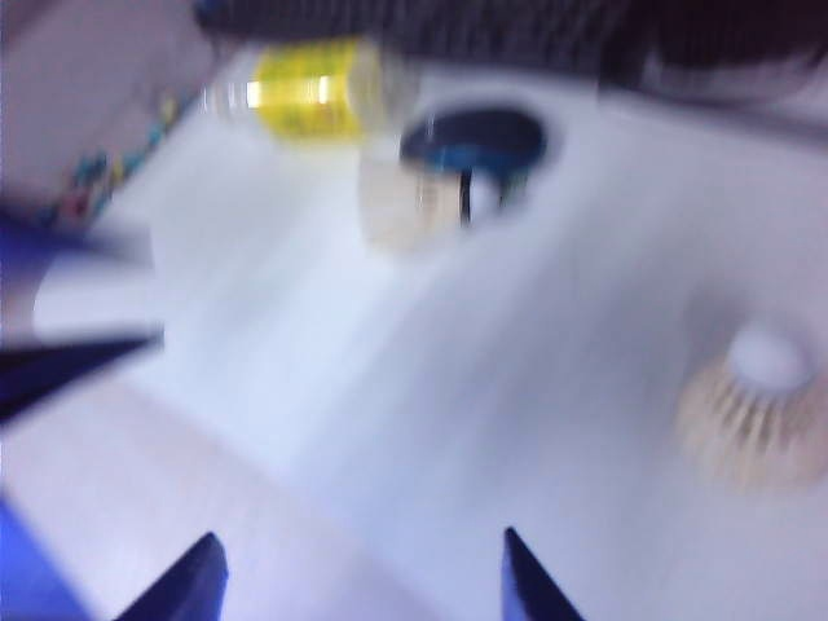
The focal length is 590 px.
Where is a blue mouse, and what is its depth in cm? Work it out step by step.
Position in the image: (496, 141)
Edges: (417, 125), (542, 154)
Size in the image = √((542 - 417)² + (154 - 125)²) = 128 px
Real size ≈ 8.3 cm
Distance from the camera = focal length · real size / size in the image = 590 · 8.3 / 128 = 38.3 cm
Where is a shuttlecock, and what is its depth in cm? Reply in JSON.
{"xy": [752, 421], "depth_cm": 22.8}
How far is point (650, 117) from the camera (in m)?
0.360
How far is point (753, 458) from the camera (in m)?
0.249
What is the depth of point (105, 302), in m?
0.466
